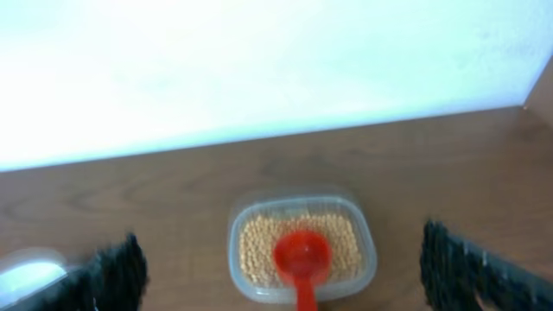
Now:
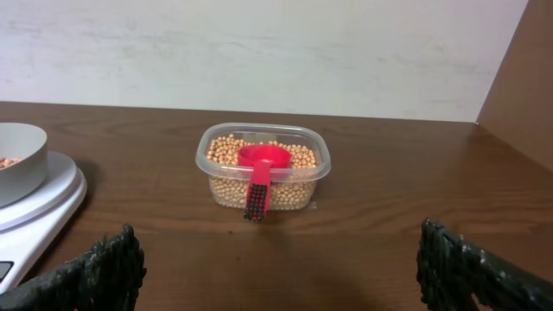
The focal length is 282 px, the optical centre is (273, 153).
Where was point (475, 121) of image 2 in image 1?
[523, 104]
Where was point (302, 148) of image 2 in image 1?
[339, 219]
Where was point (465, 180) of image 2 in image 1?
[520, 211]
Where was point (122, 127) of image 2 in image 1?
[137, 189]
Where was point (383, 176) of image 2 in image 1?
[426, 220]
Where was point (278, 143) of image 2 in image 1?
[311, 216]
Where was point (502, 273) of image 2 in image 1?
on the gripper
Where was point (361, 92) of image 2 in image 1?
[388, 97]
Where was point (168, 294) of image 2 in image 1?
out of view
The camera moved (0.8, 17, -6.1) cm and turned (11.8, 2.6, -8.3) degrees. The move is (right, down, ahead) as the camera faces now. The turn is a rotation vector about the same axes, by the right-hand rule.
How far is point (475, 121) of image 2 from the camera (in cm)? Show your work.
Match in image 1: (523, 104)
Lens distortion: small
Without the rotation = (523, 104) rotated by (-11.8, -2.6, 8.3) degrees = (501, 197)
Shift in y = 197 − 121 = 76 px
Pixels from centre = 197 − 153 = 44 px
Depth = (focal length × move down − pixels from centre × move ahead) / shift = (282 × 17 − 44 × (-6.1)) / 76 = (4794 − (-268.4)) / 76 = 5062.4 / 76 = 66.6 cm
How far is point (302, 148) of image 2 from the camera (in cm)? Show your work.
Match in image 1: (339, 219)
Lens distortion: small
Without the rotation = (339, 219) rotated by (-11.8, -2.6, 8.3) degrees = (315, 292)
Shift in y = 292 − 148 = 144 px
Pixels from centre = 292 − 153 = 139 px
Depth = (focal length × move down − pixels from centre × move ahead) / shift = (282 × 17 − 139 × (-6.1)) / 144 = (4794 − (-847.9)) / 144 = 5641.9 / 144 = 39.2 cm
